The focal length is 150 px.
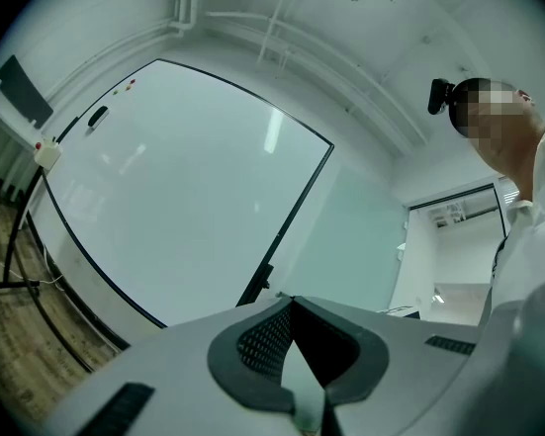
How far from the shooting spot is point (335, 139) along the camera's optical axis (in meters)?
1.628

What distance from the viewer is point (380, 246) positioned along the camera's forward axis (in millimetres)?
1109

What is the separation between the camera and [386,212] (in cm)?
122.3

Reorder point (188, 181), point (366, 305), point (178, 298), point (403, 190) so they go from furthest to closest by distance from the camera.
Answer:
point (403, 190) → point (366, 305) → point (188, 181) → point (178, 298)

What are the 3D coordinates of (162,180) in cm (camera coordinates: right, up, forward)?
(-35.3, 12.3, 42.8)

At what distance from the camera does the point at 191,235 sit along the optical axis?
413 mm

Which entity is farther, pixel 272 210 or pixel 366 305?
pixel 366 305

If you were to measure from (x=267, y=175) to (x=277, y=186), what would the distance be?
0.169 ft

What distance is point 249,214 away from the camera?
0.466 metres

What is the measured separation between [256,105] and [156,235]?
0.639 m

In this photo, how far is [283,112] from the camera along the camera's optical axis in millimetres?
609

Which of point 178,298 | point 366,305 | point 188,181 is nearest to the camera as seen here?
point 178,298

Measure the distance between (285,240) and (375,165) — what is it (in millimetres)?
1695

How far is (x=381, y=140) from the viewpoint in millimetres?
1900

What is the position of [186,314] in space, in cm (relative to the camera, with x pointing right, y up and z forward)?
(-25.2, -26.9, 35.2)

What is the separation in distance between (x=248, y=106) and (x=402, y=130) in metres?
2.319

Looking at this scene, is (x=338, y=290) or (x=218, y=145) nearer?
(x=218, y=145)

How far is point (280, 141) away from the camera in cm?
56.0

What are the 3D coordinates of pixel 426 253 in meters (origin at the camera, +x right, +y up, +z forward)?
(2.480, -0.546, 1.647)

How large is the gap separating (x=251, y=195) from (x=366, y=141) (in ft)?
7.227

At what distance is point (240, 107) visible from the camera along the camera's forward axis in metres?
0.564

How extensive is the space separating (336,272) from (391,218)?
81.2cm

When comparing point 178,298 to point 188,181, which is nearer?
point 178,298
